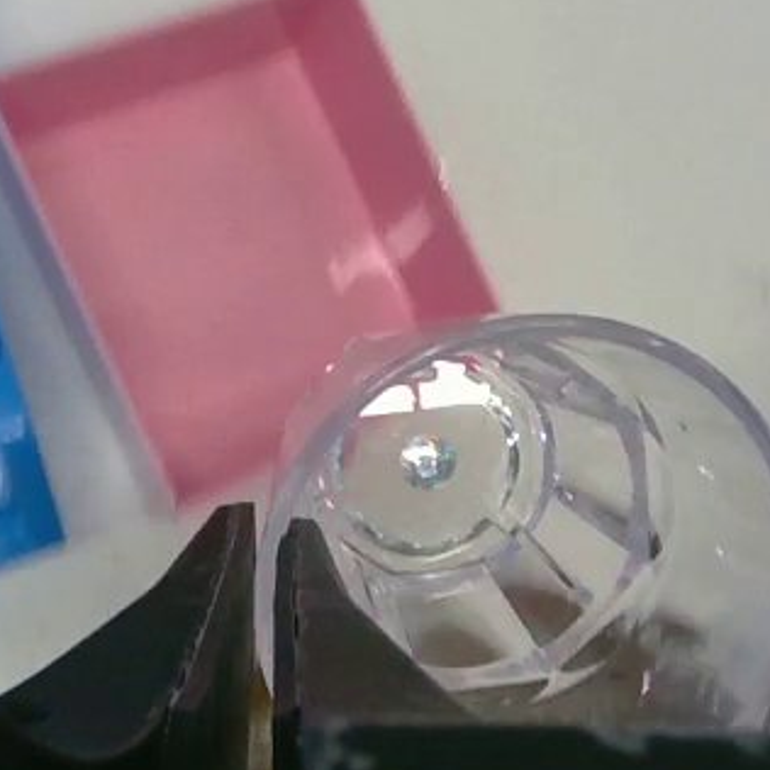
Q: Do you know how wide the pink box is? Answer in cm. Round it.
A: 15
